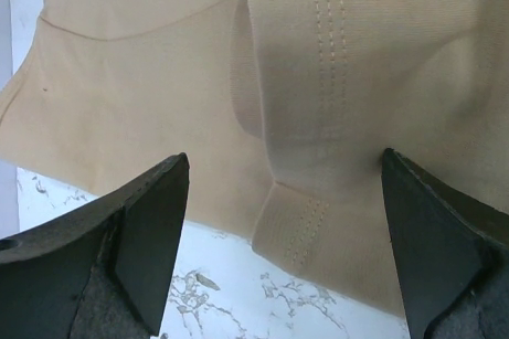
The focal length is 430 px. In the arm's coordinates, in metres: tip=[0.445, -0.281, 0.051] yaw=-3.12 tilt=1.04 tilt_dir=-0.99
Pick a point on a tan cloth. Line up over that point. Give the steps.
Tan cloth: at (119, 88)
Going straight down, the gripper lands at: (284, 161)
Error right in the image ~ -0.140 m
Error up in the image ~ 0.024 m
Image right, in the arm's axes = (cos(yaw), sin(yaw)) = (cos(-3.12), sin(-3.12)) = (-1.000, -0.022)
Image up, in the arm's axes = (-sin(yaw), cos(yaw)) = (0.022, -1.000)
Move = error right * image right + error up * image up = -0.140 * (-1.000, -0.022) + 0.024 * (0.022, -1.000) = (0.141, -0.021) m
New position = tip + move = (0.445, -0.281) + (0.141, -0.021) = (0.586, -0.302) m
Distance to move = sqrt(0.141**2 + (-0.021)**2) = 0.143 m
Lined up already (within 0.02 m)? 0.143 >= 0.02, so no
